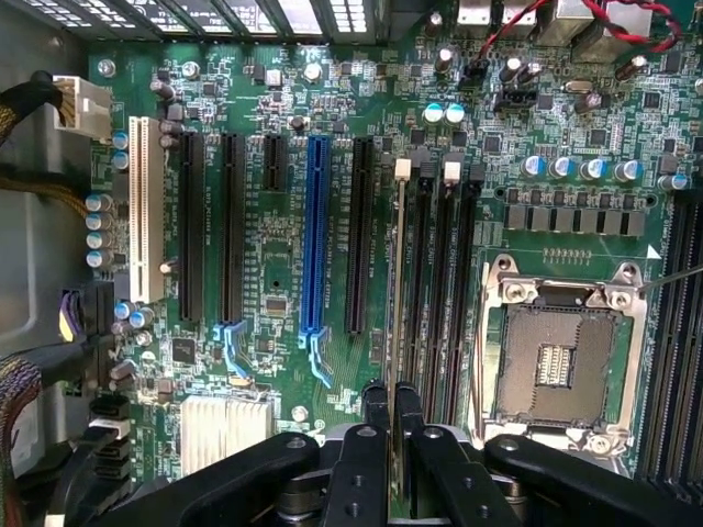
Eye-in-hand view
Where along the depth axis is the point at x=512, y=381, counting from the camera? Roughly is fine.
21 centimetres
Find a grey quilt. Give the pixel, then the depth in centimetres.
I can't find the grey quilt in this picture.
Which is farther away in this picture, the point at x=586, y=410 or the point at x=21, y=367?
the point at x=586, y=410
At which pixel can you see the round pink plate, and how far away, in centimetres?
No round pink plate in view, so I can't say.
